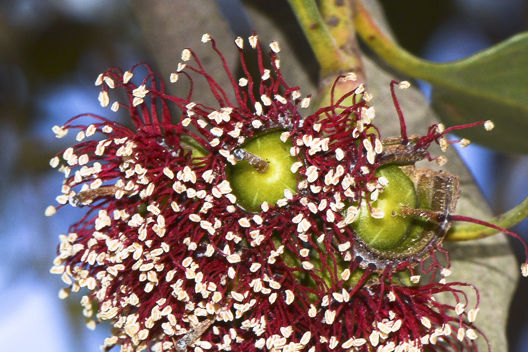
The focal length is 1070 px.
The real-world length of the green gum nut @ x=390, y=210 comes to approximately eleven millimetres.
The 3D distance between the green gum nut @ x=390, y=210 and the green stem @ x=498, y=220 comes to seventeen millimetres.
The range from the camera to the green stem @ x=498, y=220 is one hundred fifty-one millimetres.
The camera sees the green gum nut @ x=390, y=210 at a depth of one hundred forty-four millimetres.
